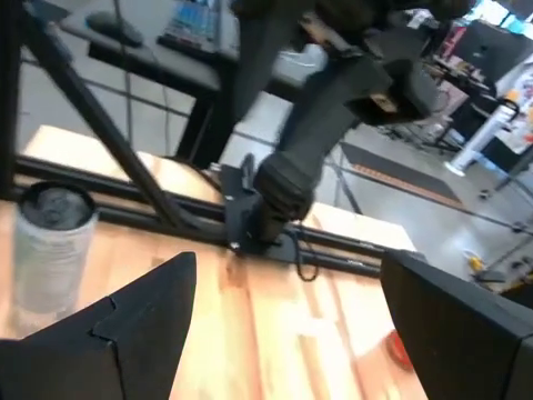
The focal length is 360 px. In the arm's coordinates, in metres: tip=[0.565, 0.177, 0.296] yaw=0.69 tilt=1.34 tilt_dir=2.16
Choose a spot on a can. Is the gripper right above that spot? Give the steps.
Can: pixel (56, 210)
Spot straight below the gripper: below the image
Offset right in the image ≈ -0.118 m
Offset up in the image ≈ 0.139 m
Image right, in the arm's axes = (cos(yaw), sin(yaw)) = (cos(0.69), sin(0.69)) = (0.771, 0.637)
Image up, in the arm's axes = (-sin(yaw), cos(yaw)) = (-0.637, 0.771)
Move = offset right × image right + offset up × image up = -0.118 × (0.771, 0.637) + 0.139 × (-0.637, 0.771) = (-0.180, 0.032) m
Target = tip + move = (0.565, 0.177) + (-0.180, 0.032) = (0.385, 0.209) m
Distance to move = √((-0.180)² + 0.032²) = 0.183 m
Lined up (within 0.02 m)? 0.183 ≥ 0.02, so no
